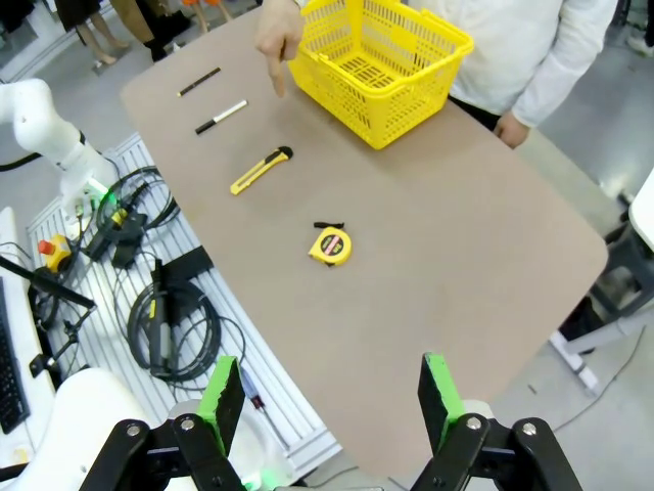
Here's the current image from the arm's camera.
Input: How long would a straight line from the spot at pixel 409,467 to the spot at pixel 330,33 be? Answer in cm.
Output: Around 86.0cm
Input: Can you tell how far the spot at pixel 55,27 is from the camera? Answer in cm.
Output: Around 296.0cm
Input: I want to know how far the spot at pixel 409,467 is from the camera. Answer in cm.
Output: Around 47.4cm
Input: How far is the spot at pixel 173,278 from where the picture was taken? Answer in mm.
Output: Around 837mm
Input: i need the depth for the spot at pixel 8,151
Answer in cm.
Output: Around 253.9cm
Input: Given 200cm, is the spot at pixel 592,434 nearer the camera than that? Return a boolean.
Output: True
